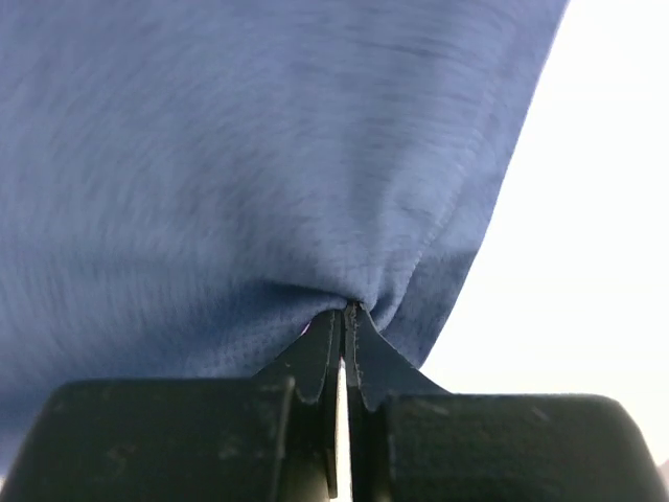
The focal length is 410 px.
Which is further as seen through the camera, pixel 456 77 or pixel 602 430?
pixel 456 77

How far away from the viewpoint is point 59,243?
4.15 inches

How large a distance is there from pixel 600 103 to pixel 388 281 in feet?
0.385

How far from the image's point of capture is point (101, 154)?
10.0 cm

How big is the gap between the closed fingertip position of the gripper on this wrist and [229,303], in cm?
4.5

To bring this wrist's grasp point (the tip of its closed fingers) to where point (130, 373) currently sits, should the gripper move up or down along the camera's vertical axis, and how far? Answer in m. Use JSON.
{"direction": "down", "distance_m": 0.020}

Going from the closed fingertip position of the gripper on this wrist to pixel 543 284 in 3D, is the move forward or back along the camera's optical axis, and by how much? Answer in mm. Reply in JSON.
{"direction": "forward", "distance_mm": 70}

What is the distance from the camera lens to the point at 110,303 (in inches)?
4.55

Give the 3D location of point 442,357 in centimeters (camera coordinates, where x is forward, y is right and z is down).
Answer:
(21.8, 5.5, 5.6)

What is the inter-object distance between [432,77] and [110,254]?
0.340ft

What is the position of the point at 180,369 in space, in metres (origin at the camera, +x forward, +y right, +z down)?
(0.129, -0.051, 0.037)

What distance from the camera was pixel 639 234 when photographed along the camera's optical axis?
0.231 meters

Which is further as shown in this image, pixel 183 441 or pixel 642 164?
pixel 642 164

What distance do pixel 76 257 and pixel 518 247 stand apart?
0.178m

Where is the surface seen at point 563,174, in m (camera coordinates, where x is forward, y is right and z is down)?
(0.179, 0.099, -0.034)

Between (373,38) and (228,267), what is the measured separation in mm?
74

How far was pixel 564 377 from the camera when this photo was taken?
29.6cm

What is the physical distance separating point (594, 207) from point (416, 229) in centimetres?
11.8

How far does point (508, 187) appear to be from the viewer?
0.171m

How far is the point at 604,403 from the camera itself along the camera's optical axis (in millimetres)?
32

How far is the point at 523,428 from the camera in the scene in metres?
0.031

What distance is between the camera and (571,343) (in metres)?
0.271

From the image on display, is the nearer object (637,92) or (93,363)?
(93,363)

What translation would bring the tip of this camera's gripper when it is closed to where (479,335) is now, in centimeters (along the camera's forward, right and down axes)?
(7.2, 7.5, 2.6)

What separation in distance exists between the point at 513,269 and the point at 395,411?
0.619ft

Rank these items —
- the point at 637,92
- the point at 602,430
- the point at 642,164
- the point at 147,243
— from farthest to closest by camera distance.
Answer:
the point at 642,164 → the point at 637,92 → the point at 147,243 → the point at 602,430

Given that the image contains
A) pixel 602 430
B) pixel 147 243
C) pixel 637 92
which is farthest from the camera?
pixel 637 92
